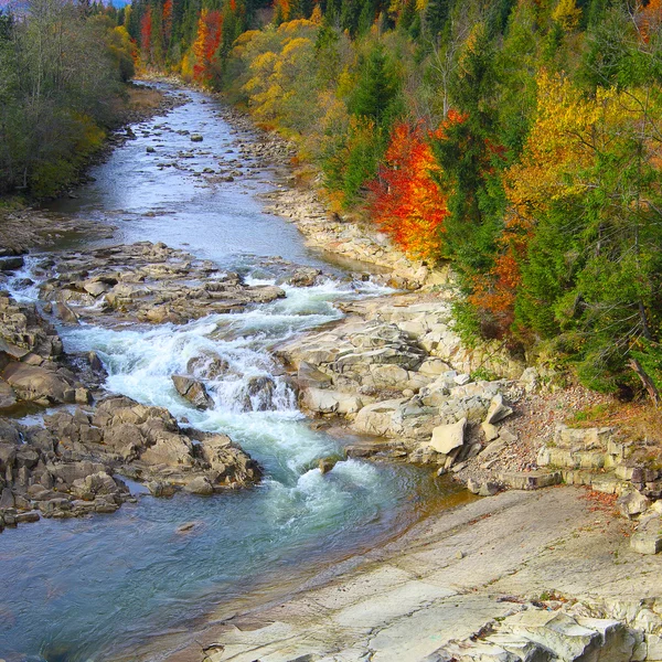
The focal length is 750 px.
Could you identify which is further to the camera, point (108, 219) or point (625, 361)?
point (108, 219)

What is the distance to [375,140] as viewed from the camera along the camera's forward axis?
144 ft

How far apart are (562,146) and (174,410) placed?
49.7ft

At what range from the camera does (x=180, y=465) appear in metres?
20.7

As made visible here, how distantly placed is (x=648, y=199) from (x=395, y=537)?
1042cm

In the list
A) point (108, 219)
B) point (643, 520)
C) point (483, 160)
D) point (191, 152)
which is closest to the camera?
point (643, 520)

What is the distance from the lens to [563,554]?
1558 cm

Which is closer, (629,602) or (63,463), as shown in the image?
(629,602)

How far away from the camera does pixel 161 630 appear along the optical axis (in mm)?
14492

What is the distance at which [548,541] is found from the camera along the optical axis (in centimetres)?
1627

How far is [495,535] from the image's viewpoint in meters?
16.9

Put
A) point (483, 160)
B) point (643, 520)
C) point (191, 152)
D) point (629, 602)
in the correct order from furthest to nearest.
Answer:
point (191, 152) > point (483, 160) > point (643, 520) > point (629, 602)

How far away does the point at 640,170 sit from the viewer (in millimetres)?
18688

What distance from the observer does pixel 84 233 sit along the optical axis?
43.1 m

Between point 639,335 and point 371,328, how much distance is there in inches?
428

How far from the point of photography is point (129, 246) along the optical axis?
40.2 meters

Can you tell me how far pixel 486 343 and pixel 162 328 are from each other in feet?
42.0

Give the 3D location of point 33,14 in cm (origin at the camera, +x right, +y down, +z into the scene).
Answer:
(-2151, -2287, 5431)

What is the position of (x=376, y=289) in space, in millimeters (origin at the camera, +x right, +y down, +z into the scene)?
(2146, -1939, 35188)

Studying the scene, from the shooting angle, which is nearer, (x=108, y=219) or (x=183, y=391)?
(x=183, y=391)

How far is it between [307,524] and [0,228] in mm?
30548

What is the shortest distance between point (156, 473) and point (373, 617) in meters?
8.78

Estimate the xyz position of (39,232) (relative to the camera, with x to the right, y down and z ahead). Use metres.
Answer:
(-16.39, -5.54, 42.16)
